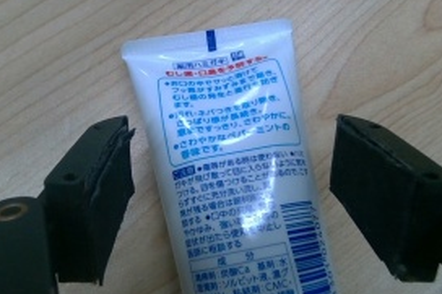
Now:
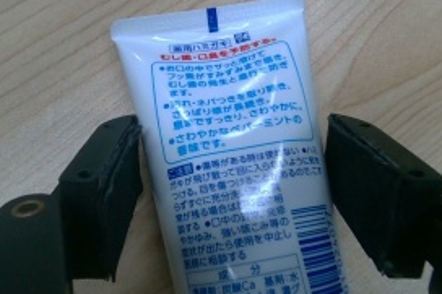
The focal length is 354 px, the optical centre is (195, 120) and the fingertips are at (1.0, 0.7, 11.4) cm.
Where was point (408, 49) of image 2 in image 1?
[386, 65]
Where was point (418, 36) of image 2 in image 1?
[395, 53]
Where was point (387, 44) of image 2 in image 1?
[368, 60]
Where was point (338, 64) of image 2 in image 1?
[324, 78]
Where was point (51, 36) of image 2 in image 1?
[68, 55]
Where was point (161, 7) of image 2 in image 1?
[166, 29]
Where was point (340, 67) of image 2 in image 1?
[326, 81]
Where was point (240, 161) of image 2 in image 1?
[236, 163]
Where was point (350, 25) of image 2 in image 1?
[334, 43]
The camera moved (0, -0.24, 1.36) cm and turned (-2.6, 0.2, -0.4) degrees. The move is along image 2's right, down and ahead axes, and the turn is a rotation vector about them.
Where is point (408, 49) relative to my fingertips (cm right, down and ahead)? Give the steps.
Same point in image 1: (386, 65)
Lens distortion: small
With the camera's turn undone = (386, 65) rotated by (2.6, -0.2, 0.4) degrees = (386, 50)
Shift in x = 386 - 408 = -22 px
Pixels from centre = 386 - 195 = 191 px
Depth = (focal length · move right - pixels from centre · move ahead) / shift = (354 · 0 - 191 · 1.36) / (-22) = (0 - 259.76) / (-22) = -259.76 / (-22) = 11.8 cm
Right of the camera = (x - centre x) · depth / focal length = (408 - 195) · 11.8 / 354 = 7.1 cm
Down from the camera = (y - centre y) · depth / focal length = (49 - 120) · 11.8 / 354 = -2.4 cm
From the fingertips = (right, down, depth) - fingertips = (7.1, -2.4, 11.8) - (1.0, 0.7, 11.4) = (6.1, -3.1, 0.4) cm
If I closed now, would that point be between the fingertips? no
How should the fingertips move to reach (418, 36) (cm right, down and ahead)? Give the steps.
Same point in image 1: (395, 53)
Lens distortion: small
With the camera's turn undone = (395, 53) rotated by (2.6, -0.2, 0.4) degrees = (396, 38)
Shift in x = 396 - 418 = -22 px
Pixels from centre = 396 - 195 = 201 px
Depth = (focal length · move right - pixels from centre · move ahead) / shift = (354 · 0 - 201 · 1.36) / (-22) = (0 - 273.36) / (-22) = -273.36 / (-22) = 12.4 cm
Right of the camera = (x - centre x) · depth / focal length = (418 - 195) · 12.4 / 354 = 7.8 cm
Down from the camera = (y - centre y) · depth / focal length = (36 - 120) · 12.4 / 354 = -2.9 cm
From the fingertips = (right, down, depth) - fingertips = (7.8, -2.9, 12.4) - (1.0, 0.7, 11.4) = (6.8, -3.6, 1.0) cm
If I closed now, would that point be between the fingertips? no
